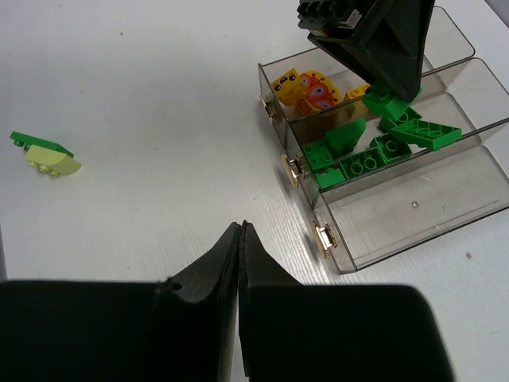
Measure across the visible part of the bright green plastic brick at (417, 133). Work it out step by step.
True span ≈ 6.5 cm
Opposite edges: (394, 128), (455, 141)
Apparent span = √((455 - 394)² + (141 - 128)²) = 62 px
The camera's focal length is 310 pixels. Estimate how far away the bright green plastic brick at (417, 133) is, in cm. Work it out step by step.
Depth = focal length · true span / apparent span = 310 · 6.5 / 62 = 32.5 cm
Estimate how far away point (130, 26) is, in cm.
45.3
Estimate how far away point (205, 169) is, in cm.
37.6
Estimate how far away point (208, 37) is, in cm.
43.8
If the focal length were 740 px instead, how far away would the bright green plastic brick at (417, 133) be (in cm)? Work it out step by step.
Depth = focal length · true span / apparent span = 740 · 6.5 / 62 = 77.6 cm
